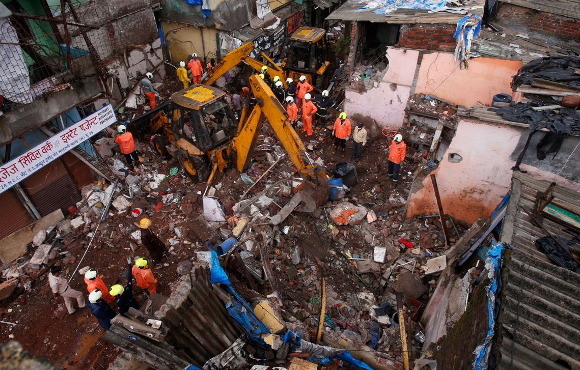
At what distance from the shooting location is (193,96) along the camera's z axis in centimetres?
890

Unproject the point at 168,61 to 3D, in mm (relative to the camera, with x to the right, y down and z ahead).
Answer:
(-5209, -5269, 14916)

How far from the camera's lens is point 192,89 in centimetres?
931

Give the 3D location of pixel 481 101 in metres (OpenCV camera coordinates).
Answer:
(5.45, -2.39, 10.23)

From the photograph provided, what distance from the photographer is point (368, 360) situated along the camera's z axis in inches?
223

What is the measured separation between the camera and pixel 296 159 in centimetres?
807

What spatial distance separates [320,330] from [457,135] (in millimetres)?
4594

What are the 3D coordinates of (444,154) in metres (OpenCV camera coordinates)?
(3.27, -0.65, 7.60)

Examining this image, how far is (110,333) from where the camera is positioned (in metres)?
4.73

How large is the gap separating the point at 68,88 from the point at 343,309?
753 centimetres

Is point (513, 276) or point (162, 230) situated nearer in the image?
point (513, 276)

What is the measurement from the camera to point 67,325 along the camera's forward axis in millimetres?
7084

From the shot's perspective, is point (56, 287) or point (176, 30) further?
point (176, 30)

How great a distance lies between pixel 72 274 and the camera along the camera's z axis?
7935mm

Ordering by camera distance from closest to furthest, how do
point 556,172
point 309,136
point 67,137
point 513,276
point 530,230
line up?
1. point 513,276
2. point 530,230
3. point 556,172
4. point 67,137
5. point 309,136

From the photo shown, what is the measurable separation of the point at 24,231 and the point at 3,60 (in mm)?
4037

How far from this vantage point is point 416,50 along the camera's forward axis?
33.7ft

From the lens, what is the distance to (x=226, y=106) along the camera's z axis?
9.13 meters

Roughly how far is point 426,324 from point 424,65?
731 centimetres

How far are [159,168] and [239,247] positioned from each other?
4414 mm

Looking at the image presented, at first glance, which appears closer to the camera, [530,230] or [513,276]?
[513,276]

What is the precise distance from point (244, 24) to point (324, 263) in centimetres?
1044

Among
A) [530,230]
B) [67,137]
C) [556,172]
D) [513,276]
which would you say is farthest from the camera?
[67,137]
